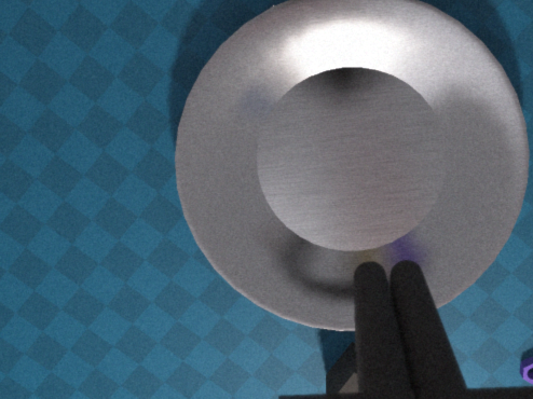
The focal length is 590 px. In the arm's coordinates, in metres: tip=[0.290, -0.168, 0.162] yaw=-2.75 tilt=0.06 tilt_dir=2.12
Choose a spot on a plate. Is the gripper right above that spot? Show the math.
Plate: at (350, 152)
Where the gripper would land: (353, 133)
Gap right in the picture: about -0.002 m
Gap up in the picture: about -0.010 m
Picture right, in the arm's axes = (cos(yaw), sin(yaw)) = (cos(-2.75), sin(-2.75)) = (-0.924, -0.382)
Picture up, in the arm's axes = (-sin(yaw), cos(yaw)) = (0.382, -0.924)
Move = gap right * picture right + gap up * picture up = -0.002 * (-0.924, -0.382) + (-0.010) * (0.382, -0.924) = (-0.002, 0.010) m
New position = tip + move = (0.290, -0.168) + (-0.002, 0.010) = (0.288, -0.158) m
Length of the move = sqrt((-0.002)^2 + 0.010^2) = 0.010 m
Lined up (within 0.02 m)? 0.010 < 0.02, so yes
